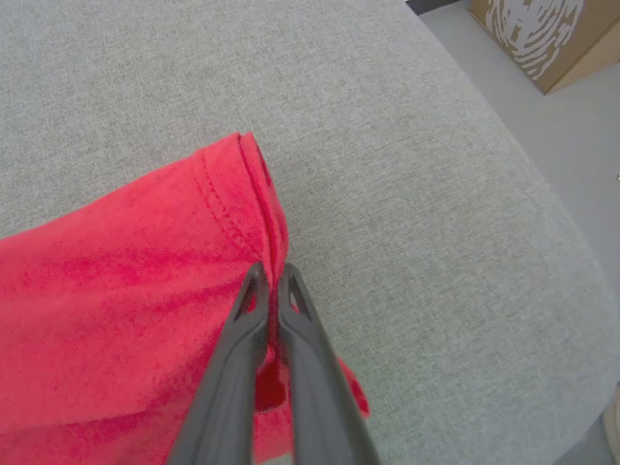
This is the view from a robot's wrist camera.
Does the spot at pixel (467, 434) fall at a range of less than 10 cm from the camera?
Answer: nope
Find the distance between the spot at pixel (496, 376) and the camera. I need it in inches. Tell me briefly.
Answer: The spot at pixel (496, 376) sits 5.5 in from the camera.
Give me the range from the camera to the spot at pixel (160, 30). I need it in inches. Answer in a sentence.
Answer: From the viewpoint of this photo, the spot at pixel (160, 30) is 7.1 in away.
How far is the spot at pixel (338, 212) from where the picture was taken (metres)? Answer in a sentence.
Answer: Looking through the camera, the spot at pixel (338, 212) is about 0.154 m away.
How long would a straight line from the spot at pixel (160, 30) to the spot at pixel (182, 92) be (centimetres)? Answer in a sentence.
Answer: Taking depth into account, the spot at pixel (160, 30) and the spot at pixel (182, 92) are 5.3 cm apart.
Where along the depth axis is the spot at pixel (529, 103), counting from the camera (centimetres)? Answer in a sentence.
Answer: The camera sees the spot at pixel (529, 103) at a depth of 60.4 cm.
